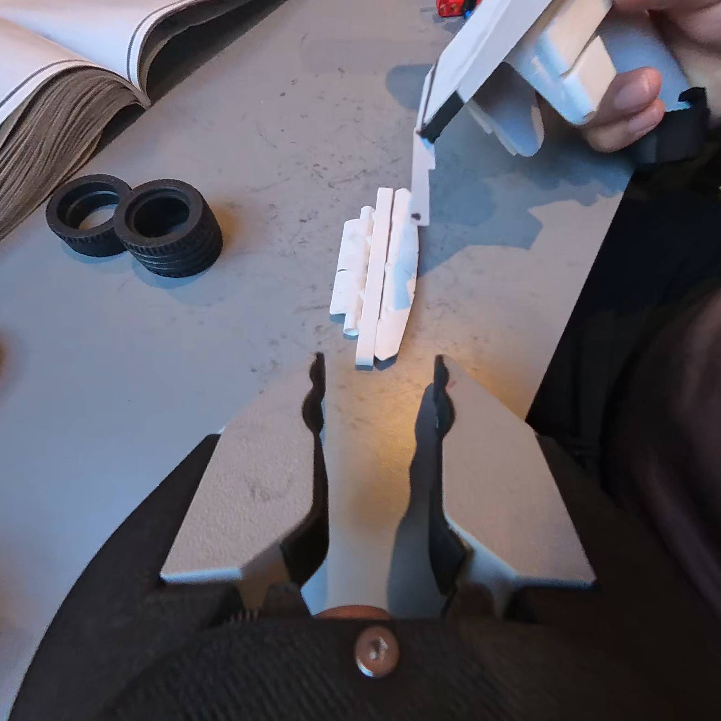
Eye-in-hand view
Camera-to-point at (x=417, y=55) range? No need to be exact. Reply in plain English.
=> That's 26 cm.
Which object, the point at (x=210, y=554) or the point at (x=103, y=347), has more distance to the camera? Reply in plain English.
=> It would be the point at (x=103, y=347).
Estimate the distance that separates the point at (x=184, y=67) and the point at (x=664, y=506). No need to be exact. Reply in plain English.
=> ~39 cm
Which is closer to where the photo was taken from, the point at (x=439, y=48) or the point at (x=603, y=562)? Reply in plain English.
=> That would be the point at (x=603, y=562).
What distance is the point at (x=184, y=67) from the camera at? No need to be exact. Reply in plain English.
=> The point at (x=184, y=67) sits about 27 cm away.
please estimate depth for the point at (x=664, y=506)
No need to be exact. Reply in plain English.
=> Estimated at 18 cm.
